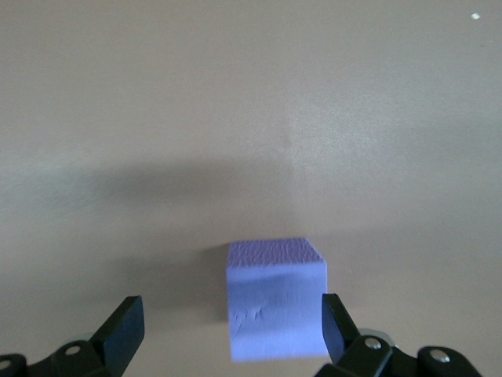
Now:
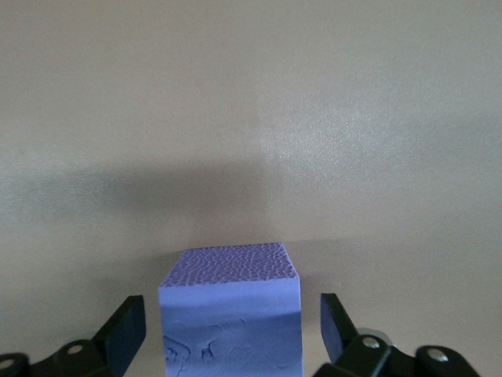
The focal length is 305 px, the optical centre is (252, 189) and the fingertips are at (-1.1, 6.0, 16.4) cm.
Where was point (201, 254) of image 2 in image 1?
[245, 246]
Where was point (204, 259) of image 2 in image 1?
[250, 249]
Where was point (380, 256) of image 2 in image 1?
[394, 248]
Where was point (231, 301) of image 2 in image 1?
[278, 278]
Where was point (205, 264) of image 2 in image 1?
[252, 253]
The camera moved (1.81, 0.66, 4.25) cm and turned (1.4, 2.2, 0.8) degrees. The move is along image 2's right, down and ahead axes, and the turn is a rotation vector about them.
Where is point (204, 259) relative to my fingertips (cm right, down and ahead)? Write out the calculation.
In image 1: (250, 249)
Lens distortion: small
Corrected for the turn = (250, 249) rotated by (-1.4, -2.2, -0.8) degrees = (239, 257)
Shift in x = 239 - 204 = 35 px
Pixels from centre = 239 - 252 = -13 px
Depth = (focal length · move right - pixels from centre · move ahead) / shift = (305 · 1.81 - (-13) · 4.25) / 35 = (552.05 - (-55.25)) / 35 = 607.3 / 35 = 17.4 cm
Right of the camera = (x - centre x) · depth / focal length = (204 - 252) · 17.4 / 305 = -2.7 cm
Down from the camera = (y - centre y) · depth / focal length = (259 - 189) · 17.4 / 305 = 4.0 cm
From the fingertips = (right, down, depth) - fingertips = (-2.7, 4.0, 17.4) - (-1.1, 6.0, 16.4) = (-1.6, -2.0, 1.0) cm
Is that point where the fingertips would close? no
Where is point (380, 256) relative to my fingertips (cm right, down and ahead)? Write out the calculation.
In image 1: (394, 248)
Lens distortion: small
Corrected for the turn = (394, 248) rotated by (-1.4, -2.2, -0.8) degrees = (381, 253)
Shift in y = 253 - 256 = -3 px, too small to triangulate
Depth ≈ 19.0 cm
Right of the camera = (x - centre x) · depth / focal length = (380 - 252) · 19.0 / 305 = 8.0 cm
Down from the camera = (y - centre y) · depth / focal length = (256 - 189) · 19.0 / 305 = 4.2 cm
From the fingertips = (right, down, depth) - fingertips = (8.0, 4.2, 19.0) - (-1.1, 6.0, 16.4) = (9.1, -1.8, 2.6) cm
Is that point where the fingertips would close? no
